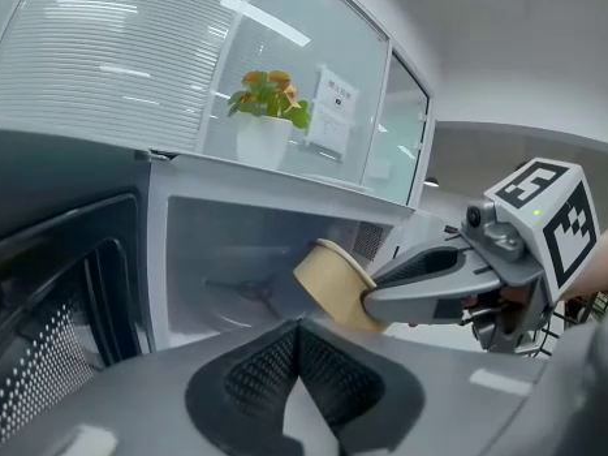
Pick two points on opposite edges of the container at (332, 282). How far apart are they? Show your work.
Real size: about 4.9 cm
Opposite edges: (324, 311), (365, 271)
Size in pixels = sqrt((365 - 324)^2 + (311 - 271)^2) = 57 px
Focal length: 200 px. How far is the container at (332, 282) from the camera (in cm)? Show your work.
Depth = focal length * real size / size in pixels = 200 * 4.9 / 57 = 17.2 cm
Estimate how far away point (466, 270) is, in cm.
11.6
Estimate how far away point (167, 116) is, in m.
0.649
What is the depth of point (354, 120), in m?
1.216
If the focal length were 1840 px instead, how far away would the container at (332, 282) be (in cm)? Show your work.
Depth = focal length * real size / size in pixels = 1840 * 4.9 / 57 = 158.2 cm
